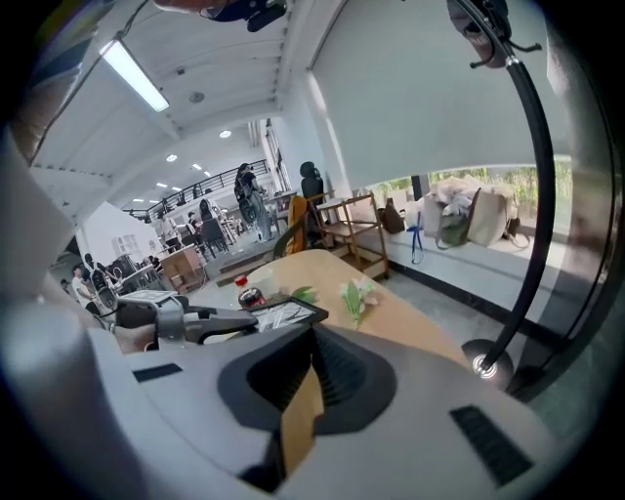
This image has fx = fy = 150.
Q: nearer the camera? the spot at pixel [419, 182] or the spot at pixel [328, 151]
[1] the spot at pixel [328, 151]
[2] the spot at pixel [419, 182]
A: [2]
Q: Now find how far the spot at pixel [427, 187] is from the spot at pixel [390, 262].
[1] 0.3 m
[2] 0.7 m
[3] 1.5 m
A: [2]
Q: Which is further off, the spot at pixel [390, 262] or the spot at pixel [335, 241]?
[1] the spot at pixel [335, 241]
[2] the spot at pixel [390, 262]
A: [1]
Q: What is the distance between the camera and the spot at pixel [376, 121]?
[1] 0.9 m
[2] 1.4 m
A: [1]
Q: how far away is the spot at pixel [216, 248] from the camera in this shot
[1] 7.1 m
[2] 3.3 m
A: [2]
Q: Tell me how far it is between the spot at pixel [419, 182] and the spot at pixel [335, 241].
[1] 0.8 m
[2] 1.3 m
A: [2]
